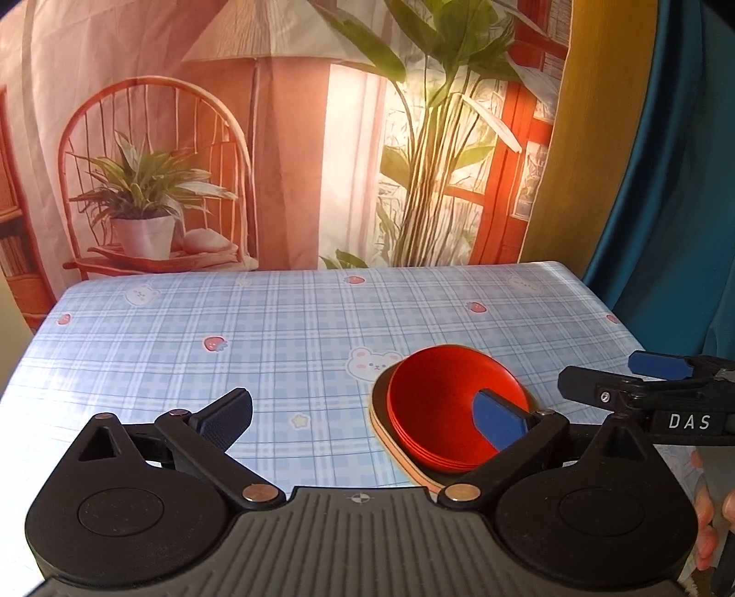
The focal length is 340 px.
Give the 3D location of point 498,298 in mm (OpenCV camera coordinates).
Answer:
(210, -17, 499)

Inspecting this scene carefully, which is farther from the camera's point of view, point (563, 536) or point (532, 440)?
point (532, 440)

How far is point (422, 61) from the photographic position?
409 millimetres

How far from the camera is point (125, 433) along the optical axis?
0.238 feet

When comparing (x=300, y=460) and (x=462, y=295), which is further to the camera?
(x=462, y=295)

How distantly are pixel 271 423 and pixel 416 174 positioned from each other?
1.423ft

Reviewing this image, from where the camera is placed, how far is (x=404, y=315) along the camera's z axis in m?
0.450

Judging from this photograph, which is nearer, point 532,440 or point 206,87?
point 532,440

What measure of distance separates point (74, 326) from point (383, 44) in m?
0.599

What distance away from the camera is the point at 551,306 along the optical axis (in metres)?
0.497

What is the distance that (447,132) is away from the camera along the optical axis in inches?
18.90

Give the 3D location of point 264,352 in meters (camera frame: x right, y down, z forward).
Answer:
(-0.109, 0.049, 0.376)

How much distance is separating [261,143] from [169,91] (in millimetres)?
179

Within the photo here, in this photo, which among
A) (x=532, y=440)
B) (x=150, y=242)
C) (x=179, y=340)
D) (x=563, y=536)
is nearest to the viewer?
(x=563, y=536)

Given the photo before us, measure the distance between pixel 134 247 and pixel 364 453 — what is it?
0.550m

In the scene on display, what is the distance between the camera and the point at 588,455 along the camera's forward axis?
6.4cm

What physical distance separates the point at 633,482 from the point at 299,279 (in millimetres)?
479

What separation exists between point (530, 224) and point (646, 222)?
11.55 inches

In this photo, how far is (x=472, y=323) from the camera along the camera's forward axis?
1.473 ft

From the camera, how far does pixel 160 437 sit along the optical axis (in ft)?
0.269

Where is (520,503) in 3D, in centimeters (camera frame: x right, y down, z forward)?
(3.0, 3.7, 5.3)

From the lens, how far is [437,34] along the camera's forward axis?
0.379 m

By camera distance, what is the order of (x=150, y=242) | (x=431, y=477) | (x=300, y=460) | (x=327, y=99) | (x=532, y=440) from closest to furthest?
1. (x=532, y=440)
2. (x=431, y=477)
3. (x=300, y=460)
4. (x=327, y=99)
5. (x=150, y=242)
